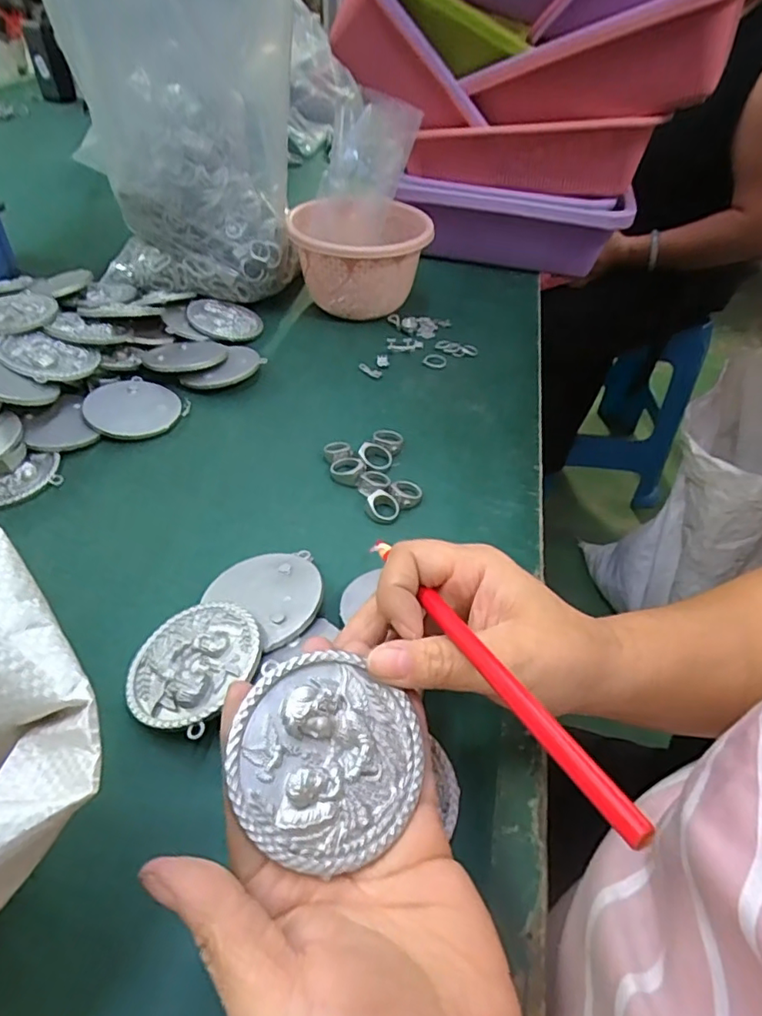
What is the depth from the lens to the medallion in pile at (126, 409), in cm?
46.8
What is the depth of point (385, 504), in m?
0.395
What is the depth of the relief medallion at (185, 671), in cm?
30.1
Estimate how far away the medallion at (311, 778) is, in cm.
20.6
